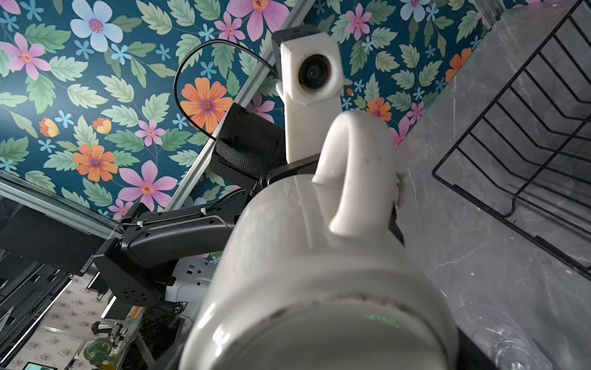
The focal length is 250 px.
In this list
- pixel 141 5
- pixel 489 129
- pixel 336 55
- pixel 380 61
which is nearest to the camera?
pixel 336 55

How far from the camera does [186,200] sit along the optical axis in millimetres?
714

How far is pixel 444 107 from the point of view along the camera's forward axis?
0.588m

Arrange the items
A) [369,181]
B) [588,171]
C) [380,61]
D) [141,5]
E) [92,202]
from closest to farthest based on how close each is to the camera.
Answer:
[369,181]
[588,171]
[141,5]
[380,61]
[92,202]

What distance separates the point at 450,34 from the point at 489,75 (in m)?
0.200

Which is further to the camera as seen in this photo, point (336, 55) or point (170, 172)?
point (170, 172)

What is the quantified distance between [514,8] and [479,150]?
1.352ft

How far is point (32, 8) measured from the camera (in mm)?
551

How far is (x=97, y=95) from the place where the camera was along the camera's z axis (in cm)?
61.4

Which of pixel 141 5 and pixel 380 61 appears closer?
pixel 141 5

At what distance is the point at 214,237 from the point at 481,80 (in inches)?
24.49

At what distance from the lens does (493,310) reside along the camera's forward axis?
1.019ft

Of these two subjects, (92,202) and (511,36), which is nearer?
(511,36)

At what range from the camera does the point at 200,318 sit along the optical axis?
65 mm

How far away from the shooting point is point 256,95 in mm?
651

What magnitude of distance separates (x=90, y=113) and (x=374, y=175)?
0.750 m

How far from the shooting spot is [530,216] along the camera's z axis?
0.325m

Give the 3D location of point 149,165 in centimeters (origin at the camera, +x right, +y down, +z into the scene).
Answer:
(-36.2, -4.6, 68.1)

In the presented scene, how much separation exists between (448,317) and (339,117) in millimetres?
64

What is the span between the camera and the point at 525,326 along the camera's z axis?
0.276 metres

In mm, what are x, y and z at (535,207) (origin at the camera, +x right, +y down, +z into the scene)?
(343, 31, 325)

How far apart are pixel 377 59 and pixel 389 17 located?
9.3cm

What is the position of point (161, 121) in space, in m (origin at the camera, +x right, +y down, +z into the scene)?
(-0.316, -0.142, 0.647)
